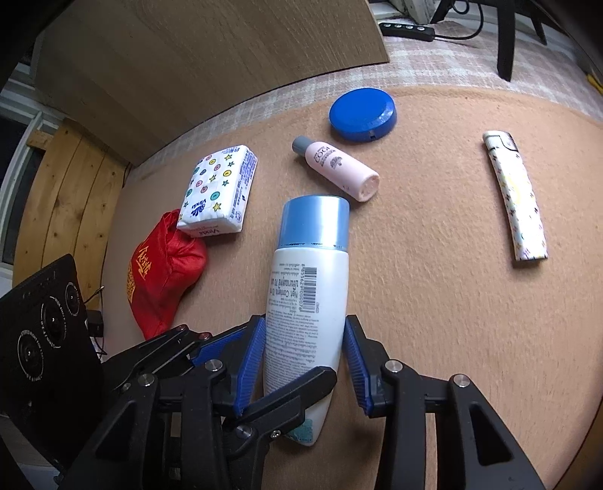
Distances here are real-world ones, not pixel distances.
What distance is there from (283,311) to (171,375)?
83 mm

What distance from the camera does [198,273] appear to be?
0.598 feet

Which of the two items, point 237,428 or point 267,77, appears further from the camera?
point 267,77

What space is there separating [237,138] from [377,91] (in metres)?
0.151

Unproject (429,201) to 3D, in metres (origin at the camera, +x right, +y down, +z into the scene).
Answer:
(0.073, -0.035, 0.118)

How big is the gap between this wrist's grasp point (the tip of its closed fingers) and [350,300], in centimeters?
3.0

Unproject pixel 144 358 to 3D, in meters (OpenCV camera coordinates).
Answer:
(-0.100, 0.061, 0.113)

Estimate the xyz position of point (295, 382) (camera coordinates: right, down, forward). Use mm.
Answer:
(-3, 52, 91)

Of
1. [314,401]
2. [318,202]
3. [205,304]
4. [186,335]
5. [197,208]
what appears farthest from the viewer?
[205,304]

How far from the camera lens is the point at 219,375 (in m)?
0.072

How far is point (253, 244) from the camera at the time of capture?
0.175m

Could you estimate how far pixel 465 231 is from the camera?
0.343 feet

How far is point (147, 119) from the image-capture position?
272 mm

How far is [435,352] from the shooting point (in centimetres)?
10.2

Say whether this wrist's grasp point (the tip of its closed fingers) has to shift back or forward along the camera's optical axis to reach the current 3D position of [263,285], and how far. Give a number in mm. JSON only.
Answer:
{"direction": "forward", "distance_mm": 34}

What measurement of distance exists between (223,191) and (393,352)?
153 millimetres

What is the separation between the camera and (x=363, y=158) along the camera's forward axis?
0.143 m

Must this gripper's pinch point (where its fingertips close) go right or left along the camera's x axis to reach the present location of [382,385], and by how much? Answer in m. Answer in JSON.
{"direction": "right", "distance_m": 0.026}

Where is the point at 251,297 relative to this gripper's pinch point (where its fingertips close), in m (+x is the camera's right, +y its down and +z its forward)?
(-0.038, -0.010, 0.037)

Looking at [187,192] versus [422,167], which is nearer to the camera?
[422,167]

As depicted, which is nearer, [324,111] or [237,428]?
[237,428]

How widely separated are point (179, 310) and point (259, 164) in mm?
161

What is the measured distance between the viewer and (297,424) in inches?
3.13

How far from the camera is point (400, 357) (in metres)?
0.110

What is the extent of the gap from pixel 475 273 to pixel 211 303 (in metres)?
0.194

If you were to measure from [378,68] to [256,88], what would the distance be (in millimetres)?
142

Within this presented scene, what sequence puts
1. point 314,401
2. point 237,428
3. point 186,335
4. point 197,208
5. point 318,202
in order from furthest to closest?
point 197,208 → point 186,335 → point 318,202 → point 314,401 → point 237,428
